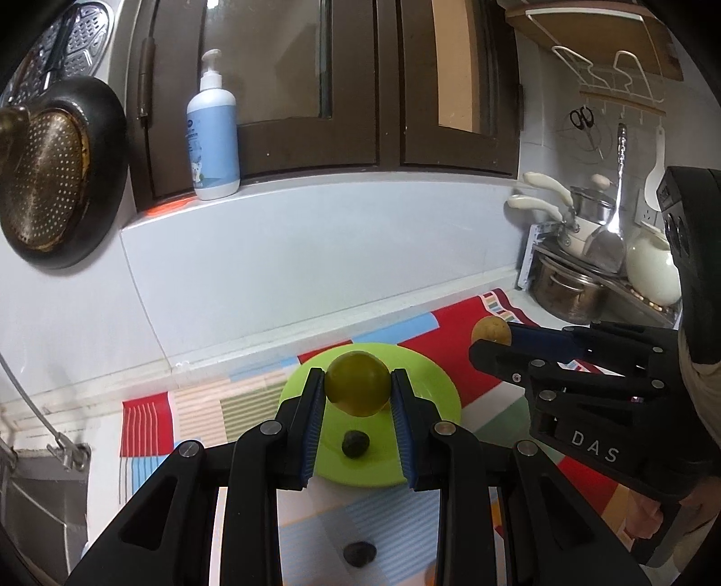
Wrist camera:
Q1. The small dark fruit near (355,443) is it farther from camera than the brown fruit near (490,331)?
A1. yes

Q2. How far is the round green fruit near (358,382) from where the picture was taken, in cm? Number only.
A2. 11.0

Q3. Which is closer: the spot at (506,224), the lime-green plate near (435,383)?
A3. lime-green plate near (435,383)

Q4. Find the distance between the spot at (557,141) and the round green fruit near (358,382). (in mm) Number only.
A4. 720

